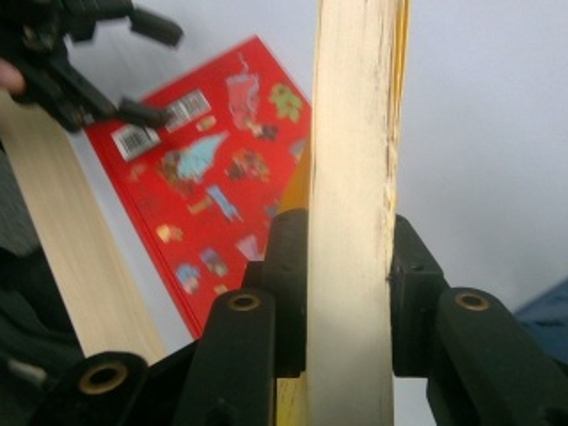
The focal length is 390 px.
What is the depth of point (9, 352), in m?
0.37
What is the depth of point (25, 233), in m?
0.99
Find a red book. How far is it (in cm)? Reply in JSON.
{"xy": [201, 171], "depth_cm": 31.4}
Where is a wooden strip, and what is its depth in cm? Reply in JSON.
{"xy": [361, 25], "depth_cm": 7.2}
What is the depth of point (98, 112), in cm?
26.6
